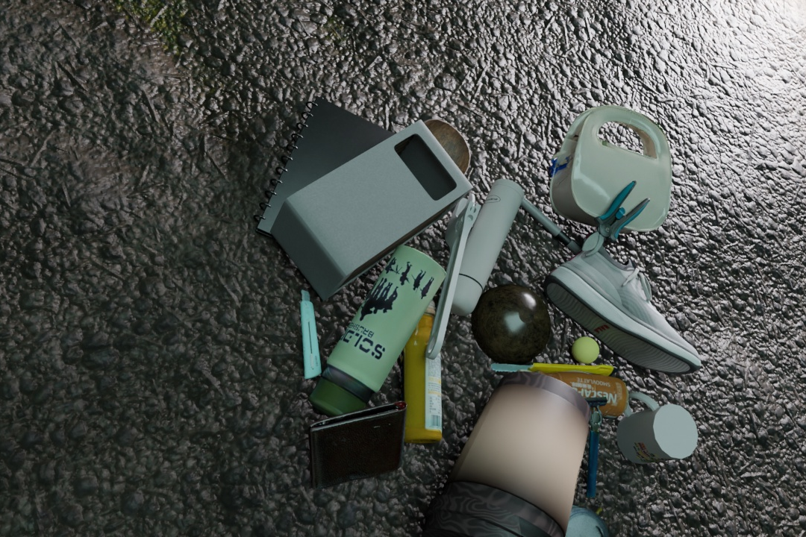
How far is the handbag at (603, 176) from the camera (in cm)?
111.0
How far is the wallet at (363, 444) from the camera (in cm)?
82.7
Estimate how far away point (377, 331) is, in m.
0.830
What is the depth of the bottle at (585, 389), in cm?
97.6
